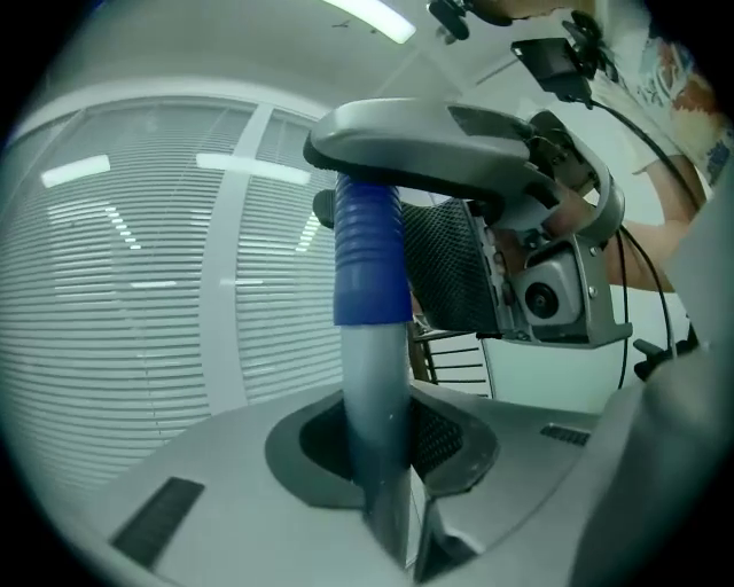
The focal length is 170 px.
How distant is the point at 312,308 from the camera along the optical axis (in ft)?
1.626

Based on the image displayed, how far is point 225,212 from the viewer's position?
40.0cm

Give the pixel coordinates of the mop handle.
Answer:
(368, 265)

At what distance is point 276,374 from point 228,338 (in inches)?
5.78

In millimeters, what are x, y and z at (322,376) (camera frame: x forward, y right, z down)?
(449, -142, 230)

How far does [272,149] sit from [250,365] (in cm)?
85.8

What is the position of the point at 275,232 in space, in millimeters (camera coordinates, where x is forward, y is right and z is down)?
(493, -311, -200)

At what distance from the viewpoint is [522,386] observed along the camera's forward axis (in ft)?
3.066

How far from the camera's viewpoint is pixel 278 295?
44.7 centimetres

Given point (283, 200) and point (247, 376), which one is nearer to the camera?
point (247, 376)

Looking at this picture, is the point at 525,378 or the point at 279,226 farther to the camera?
the point at 525,378

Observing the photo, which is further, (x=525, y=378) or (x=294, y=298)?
(x=525, y=378)

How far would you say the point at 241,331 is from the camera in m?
0.363

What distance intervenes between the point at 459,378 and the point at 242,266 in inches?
88.66

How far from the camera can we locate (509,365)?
102.6 centimetres

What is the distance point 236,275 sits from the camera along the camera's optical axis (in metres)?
0.390

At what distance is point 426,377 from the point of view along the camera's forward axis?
2205 millimetres

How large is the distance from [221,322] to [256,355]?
0.382 feet
